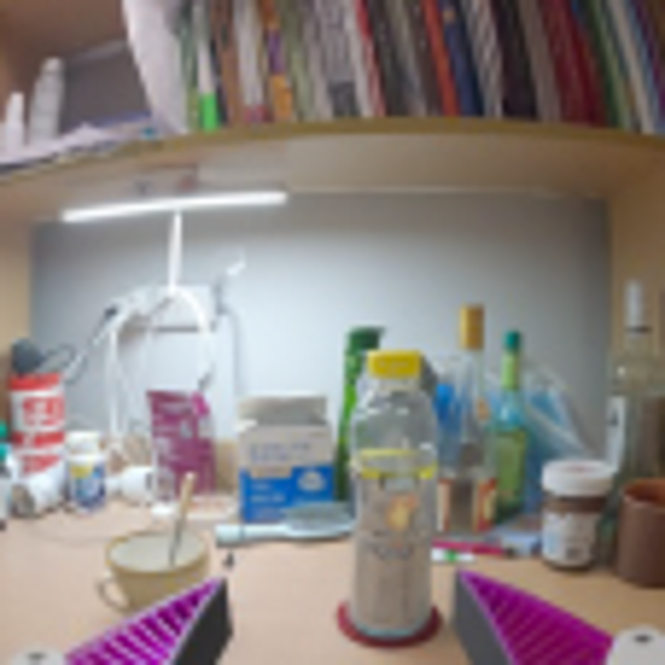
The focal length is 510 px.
| deeper of the surface at (96, 574) and the surface at (107, 2) | The surface at (107, 2). |
| distance camera to the surface at (504, 224) | 0.861 meters. |
| depth of the surface at (382, 183) | 0.698 meters. |
| depth of the surface at (551, 224) | 0.852 meters. |
| camera-to-surface at (288, 242) distance | 0.899 meters. |
| viewer distance to the surface at (347, 265) | 0.891 meters. |
| Euclidean the surface at (96, 574)–the surface at (288, 242) | 0.630 meters. |
| the surface at (107, 2) → the surface at (347, 265) length | 0.641 meters. |
